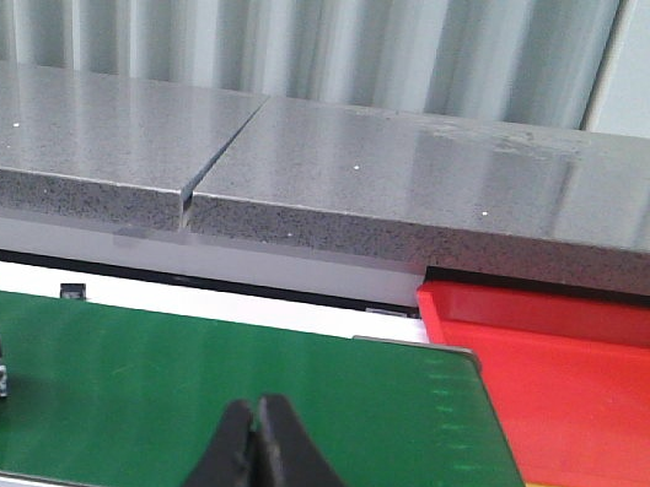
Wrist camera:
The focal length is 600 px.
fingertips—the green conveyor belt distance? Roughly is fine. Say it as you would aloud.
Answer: Two hundred five millimetres.
